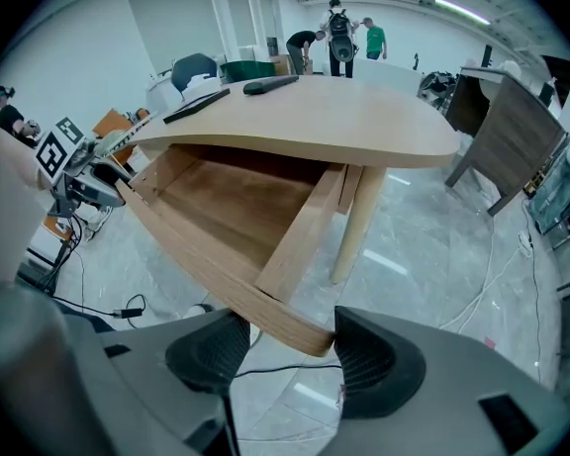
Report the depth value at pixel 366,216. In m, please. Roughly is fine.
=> 0.23 m
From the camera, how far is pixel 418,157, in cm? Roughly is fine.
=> 9 cm
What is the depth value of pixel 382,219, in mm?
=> 566 mm
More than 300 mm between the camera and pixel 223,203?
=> Nope
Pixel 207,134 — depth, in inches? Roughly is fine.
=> 6 in
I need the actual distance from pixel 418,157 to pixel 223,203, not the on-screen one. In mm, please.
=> 210 mm
